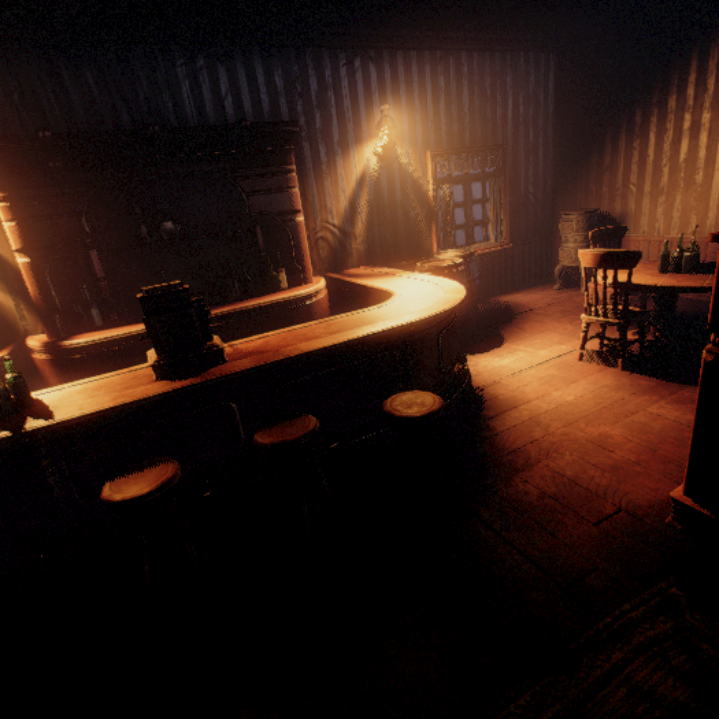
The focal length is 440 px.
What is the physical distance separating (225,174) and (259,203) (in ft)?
1.58

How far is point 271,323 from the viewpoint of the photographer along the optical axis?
17.0 ft

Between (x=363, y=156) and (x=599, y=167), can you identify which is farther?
(x=599, y=167)

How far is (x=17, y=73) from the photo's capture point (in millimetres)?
4230

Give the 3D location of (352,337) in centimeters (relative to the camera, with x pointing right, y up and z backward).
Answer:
(-5, 17, -334)

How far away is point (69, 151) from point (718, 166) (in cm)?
757

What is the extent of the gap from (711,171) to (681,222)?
0.71 metres

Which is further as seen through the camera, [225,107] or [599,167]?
[599,167]

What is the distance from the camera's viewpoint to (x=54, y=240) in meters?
4.39

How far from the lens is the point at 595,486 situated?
2.92 metres

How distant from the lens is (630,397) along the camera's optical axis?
3.91 m

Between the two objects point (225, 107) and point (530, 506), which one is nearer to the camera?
point (530, 506)

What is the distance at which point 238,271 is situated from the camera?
5624 mm

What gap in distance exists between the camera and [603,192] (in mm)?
6982

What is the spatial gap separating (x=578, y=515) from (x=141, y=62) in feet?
19.2

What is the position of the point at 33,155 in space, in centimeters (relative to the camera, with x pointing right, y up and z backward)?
(-306, 192, -411)

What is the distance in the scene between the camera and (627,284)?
413 cm

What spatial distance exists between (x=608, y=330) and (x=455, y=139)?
362 centimetres

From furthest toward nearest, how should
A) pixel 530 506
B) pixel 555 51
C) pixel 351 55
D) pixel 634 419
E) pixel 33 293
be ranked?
1. pixel 555 51
2. pixel 351 55
3. pixel 33 293
4. pixel 634 419
5. pixel 530 506

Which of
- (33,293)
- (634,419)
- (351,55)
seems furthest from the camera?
(351,55)

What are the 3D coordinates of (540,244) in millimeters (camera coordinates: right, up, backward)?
(3312, 2113, -7944)

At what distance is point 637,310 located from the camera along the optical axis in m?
4.53

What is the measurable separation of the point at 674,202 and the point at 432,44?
4063mm
